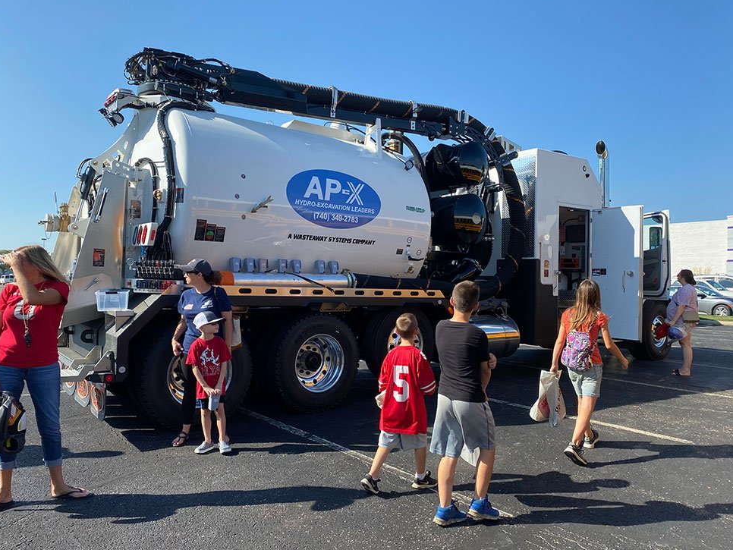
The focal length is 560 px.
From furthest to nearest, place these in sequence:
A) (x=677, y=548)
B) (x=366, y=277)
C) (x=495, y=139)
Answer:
1. (x=495, y=139)
2. (x=366, y=277)
3. (x=677, y=548)

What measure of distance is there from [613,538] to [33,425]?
533 cm

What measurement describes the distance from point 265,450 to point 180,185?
269cm

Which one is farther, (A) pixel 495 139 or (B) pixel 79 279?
(A) pixel 495 139

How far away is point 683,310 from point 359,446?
635 cm

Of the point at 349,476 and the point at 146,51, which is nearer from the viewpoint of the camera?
the point at 349,476

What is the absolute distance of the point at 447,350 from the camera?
11.5 ft

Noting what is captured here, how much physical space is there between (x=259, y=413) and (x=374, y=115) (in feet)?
14.8

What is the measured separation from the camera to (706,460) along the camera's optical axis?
4674 mm

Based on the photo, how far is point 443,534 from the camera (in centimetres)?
330

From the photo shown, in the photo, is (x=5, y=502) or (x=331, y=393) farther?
(x=331, y=393)

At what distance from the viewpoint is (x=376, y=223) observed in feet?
22.7

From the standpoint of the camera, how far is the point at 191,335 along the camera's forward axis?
4.82 metres

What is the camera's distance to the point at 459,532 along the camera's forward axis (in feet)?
10.9

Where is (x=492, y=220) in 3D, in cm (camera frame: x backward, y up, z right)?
(-913, 88, 204)

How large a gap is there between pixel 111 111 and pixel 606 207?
771 centimetres

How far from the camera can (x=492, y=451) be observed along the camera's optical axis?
11.4 feet

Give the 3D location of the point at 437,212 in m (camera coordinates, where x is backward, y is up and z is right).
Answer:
(-8.26, 0.92, 1.04)

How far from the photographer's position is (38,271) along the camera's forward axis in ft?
12.0

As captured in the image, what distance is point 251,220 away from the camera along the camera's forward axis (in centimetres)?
597

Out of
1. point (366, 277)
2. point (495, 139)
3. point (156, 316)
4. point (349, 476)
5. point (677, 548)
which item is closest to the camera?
point (677, 548)

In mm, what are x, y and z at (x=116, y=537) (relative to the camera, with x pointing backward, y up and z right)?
(-3259, -1524, -1451)

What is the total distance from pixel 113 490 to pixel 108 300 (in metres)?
1.88
